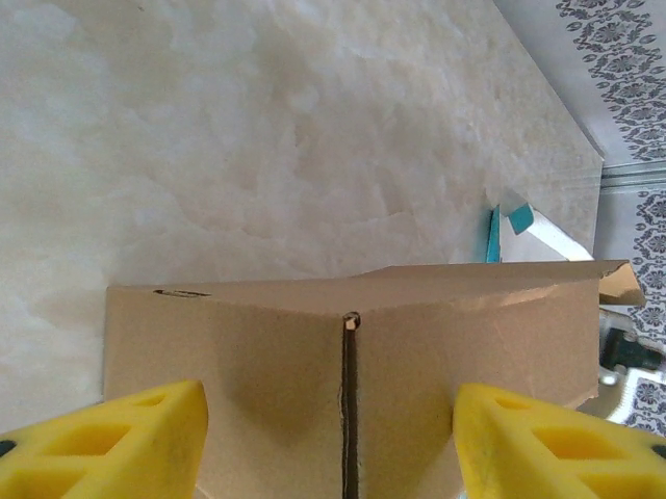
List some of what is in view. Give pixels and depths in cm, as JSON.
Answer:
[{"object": "pale marbled counter", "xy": [259, 135], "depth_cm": 23.2}]

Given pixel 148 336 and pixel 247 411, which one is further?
pixel 148 336

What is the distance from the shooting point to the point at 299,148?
0.252m

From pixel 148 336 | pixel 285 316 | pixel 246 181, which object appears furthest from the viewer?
pixel 246 181

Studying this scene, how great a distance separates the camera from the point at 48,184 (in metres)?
0.166

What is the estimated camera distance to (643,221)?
26.78 inches

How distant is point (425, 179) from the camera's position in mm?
339

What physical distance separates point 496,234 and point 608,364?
0.204 meters

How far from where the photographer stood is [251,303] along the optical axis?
102 millimetres

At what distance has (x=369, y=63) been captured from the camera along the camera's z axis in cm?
29.2

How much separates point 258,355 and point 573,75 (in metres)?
0.600

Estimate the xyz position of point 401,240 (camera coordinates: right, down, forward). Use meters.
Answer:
(0.059, -0.010, 0.320)

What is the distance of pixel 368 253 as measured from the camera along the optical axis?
295 millimetres

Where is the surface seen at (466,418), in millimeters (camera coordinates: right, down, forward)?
(30, 35, 86)

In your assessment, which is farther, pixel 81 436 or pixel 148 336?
pixel 148 336

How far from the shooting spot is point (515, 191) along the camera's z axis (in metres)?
0.455

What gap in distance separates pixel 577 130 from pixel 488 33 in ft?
0.881

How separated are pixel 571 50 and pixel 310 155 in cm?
42.1
